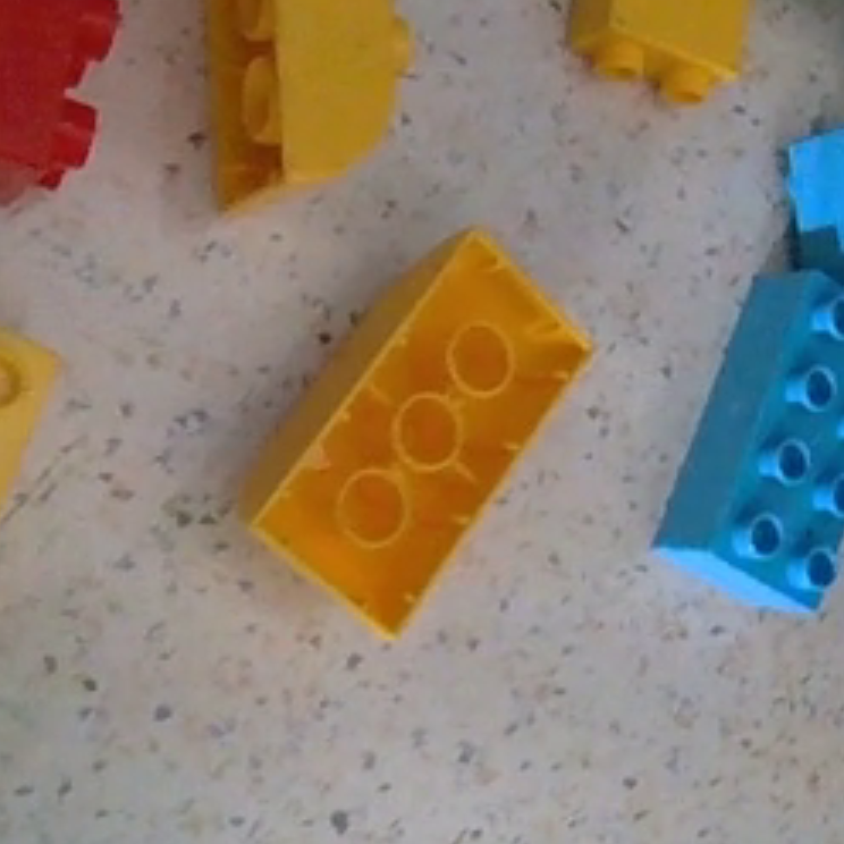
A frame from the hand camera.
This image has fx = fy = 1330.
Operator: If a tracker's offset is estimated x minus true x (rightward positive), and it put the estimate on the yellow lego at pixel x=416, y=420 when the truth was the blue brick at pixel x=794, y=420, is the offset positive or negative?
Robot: negative
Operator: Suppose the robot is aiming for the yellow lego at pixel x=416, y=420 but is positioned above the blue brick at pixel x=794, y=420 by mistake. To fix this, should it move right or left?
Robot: left
